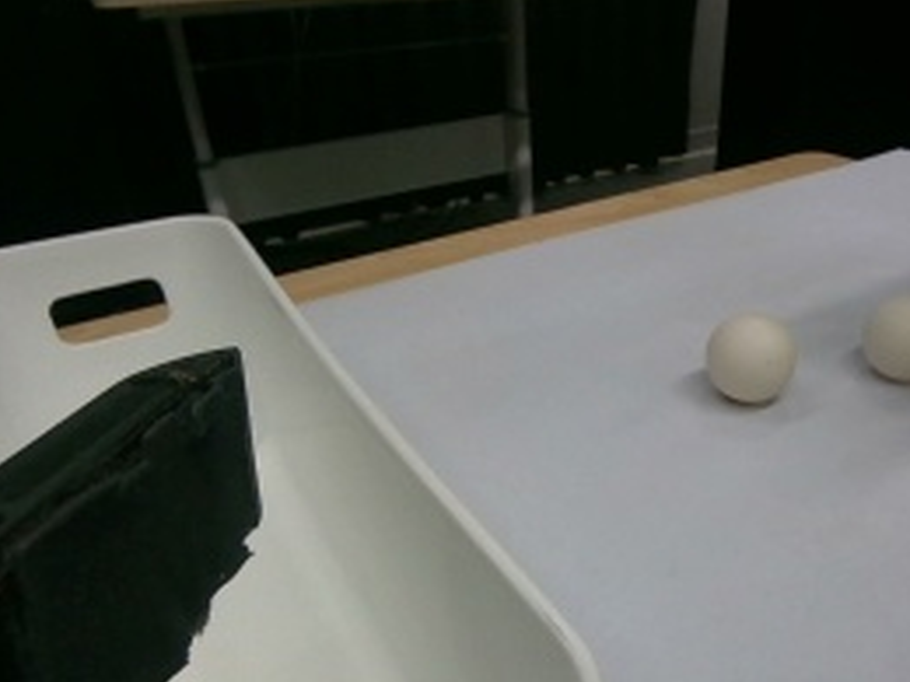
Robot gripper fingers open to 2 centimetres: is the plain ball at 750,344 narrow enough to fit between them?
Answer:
no
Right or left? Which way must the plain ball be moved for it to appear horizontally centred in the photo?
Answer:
left
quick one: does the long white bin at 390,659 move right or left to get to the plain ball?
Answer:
right
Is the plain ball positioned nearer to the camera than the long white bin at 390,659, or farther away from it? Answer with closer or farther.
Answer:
farther
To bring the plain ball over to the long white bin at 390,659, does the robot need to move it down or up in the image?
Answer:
down
